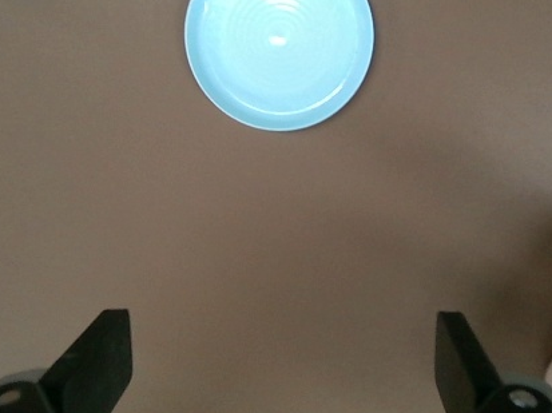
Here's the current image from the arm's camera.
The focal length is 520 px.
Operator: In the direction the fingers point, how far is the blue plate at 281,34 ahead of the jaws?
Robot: The blue plate at 281,34: 14.4 inches.
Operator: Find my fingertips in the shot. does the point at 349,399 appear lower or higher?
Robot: The point at 349,399 is lower in the shot.
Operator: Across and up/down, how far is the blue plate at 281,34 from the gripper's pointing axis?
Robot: It's 1.0 inches to the left and 5.5 inches up.
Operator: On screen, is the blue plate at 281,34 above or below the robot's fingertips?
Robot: In the shot, the blue plate at 281,34 is above the robot's fingertips.
